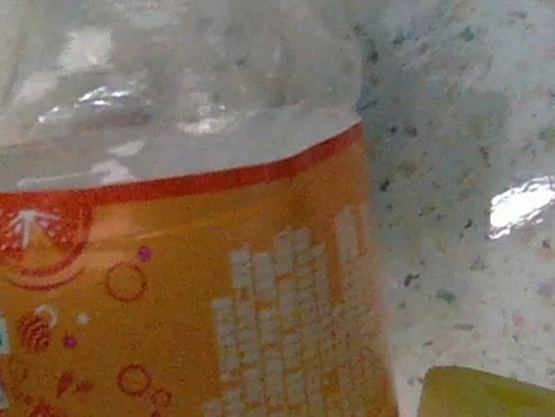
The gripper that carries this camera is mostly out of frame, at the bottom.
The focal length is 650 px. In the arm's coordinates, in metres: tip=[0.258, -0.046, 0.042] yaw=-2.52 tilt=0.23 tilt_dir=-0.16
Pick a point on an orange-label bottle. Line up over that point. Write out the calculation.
Orange-label bottle: at (162, 301)
Spot straight below the gripper: (205, 399)
Offset right in the picture ~ -0.001 m
Offset up in the picture ~ 0.026 m
Picture right, in the arm's axes = (cos(yaw), sin(yaw)) = (cos(-2.52), sin(-2.52)) = (-0.813, -0.582)
Picture up, in the arm's axes = (-sin(yaw), cos(yaw)) = (0.582, -0.813)
Move = offset right * picture right + offset up * picture up = -0.001 * (-0.813, -0.582) + 0.026 * (0.582, -0.813) = (0.016, -0.021) m
Target = tip + move = (0.258, -0.046) + (0.016, -0.021) = (0.274, -0.067) m
Distance to move = sqrt(0.016**2 + (-0.021)**2) = 0.026 m
Lined up already (within 0.02 m)? 0.026 >= 0.02, so no
